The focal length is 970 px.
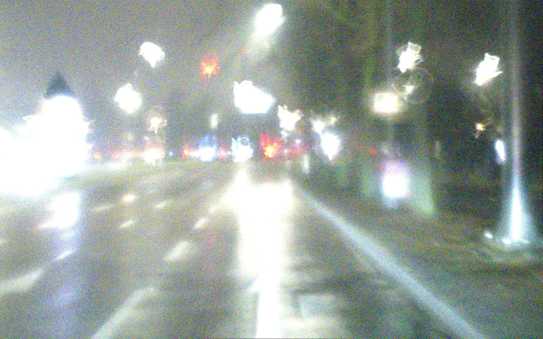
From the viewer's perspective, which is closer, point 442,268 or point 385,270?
point 442,268

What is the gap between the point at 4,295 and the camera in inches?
419

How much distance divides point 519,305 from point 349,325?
1551mm

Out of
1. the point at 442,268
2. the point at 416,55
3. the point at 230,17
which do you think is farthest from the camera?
the point at 230,17

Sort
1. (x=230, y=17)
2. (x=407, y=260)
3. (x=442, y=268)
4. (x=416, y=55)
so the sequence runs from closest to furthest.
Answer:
(x=442, y=268) < (x=407, y=260) < (x=416, y=55) < (x=230, y=17)

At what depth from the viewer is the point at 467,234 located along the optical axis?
16704mm

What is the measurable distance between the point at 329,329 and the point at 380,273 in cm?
432

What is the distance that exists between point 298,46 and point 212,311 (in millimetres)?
35951

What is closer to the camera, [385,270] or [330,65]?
[385,270]

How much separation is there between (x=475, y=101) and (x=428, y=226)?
2480cm

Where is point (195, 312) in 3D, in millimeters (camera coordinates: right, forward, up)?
(-717, 9400, -1411)

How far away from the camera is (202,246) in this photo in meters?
15.9

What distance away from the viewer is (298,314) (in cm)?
948

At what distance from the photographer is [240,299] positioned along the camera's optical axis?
10487 millimetres

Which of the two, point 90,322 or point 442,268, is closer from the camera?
point 90,322

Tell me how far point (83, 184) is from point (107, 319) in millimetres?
32180

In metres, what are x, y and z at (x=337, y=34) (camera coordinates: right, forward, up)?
(2.14, 30.67, 4.14)

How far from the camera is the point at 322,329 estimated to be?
868 cm

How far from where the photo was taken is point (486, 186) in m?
35.8

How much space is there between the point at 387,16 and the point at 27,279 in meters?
18.1

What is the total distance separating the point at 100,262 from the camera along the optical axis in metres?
13.7

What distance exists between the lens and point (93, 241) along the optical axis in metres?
16.6

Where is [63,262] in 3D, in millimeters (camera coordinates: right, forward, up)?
(-2908, 13675, -1345)
